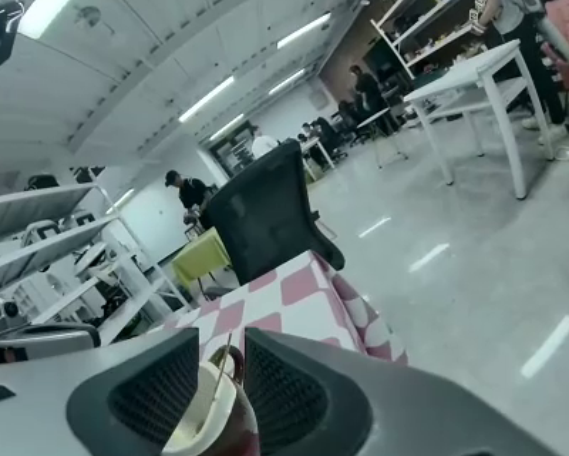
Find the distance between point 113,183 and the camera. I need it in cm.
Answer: 361.2 cm
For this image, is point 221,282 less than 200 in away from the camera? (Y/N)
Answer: Y
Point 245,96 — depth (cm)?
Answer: 453.1 cm
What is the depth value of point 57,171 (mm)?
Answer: 1632 mm
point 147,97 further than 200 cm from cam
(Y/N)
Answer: Y
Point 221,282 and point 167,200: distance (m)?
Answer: 2.621 m
